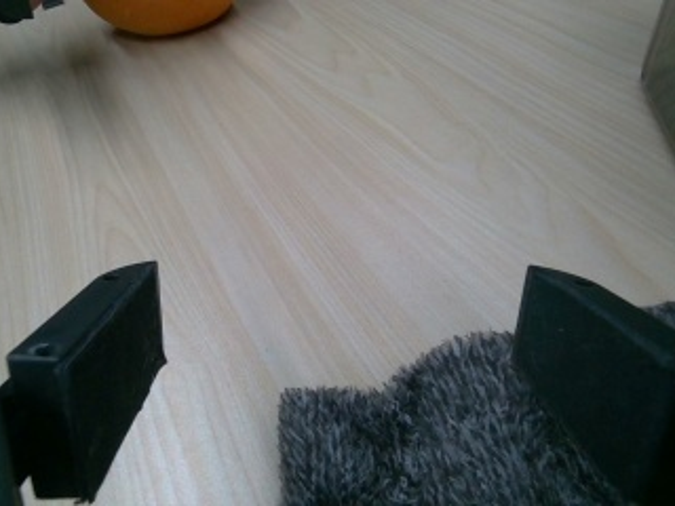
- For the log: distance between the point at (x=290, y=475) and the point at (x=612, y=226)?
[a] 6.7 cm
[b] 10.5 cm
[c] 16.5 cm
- c
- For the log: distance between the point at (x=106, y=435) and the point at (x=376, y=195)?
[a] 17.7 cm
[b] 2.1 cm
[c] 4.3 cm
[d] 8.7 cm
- a
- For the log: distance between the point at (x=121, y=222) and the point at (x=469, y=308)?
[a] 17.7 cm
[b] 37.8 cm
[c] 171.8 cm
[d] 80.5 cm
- a
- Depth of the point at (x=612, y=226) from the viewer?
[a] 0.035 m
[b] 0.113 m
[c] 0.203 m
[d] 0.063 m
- c
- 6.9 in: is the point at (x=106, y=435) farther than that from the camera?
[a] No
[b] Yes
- a
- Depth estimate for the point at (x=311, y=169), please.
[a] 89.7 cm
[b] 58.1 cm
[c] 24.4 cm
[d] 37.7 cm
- c
